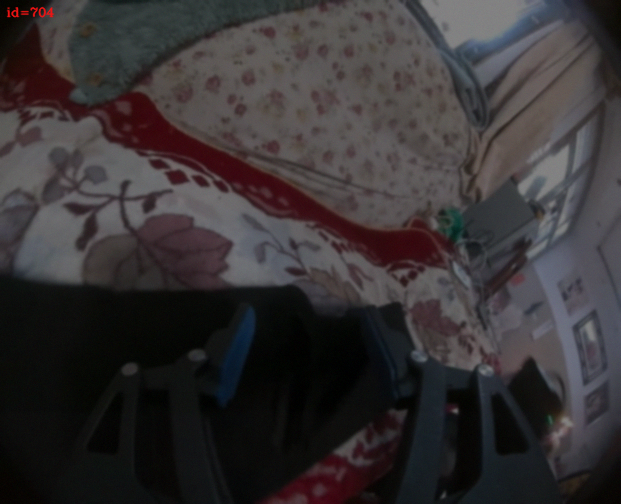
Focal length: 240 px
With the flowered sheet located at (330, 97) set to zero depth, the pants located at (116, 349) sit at -12 inches.
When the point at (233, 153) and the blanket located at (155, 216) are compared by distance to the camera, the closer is the blanket located at (155, 216).
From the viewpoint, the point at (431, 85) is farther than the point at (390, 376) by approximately 15 inches.
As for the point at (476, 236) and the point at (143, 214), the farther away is the point at (476, 236).
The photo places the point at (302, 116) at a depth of 15 inches.
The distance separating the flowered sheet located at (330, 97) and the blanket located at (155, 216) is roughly 16 inches.
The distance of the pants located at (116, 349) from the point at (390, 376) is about 5 inches.
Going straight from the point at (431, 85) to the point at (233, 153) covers 21 inches.
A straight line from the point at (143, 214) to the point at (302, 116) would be 13 inches long.
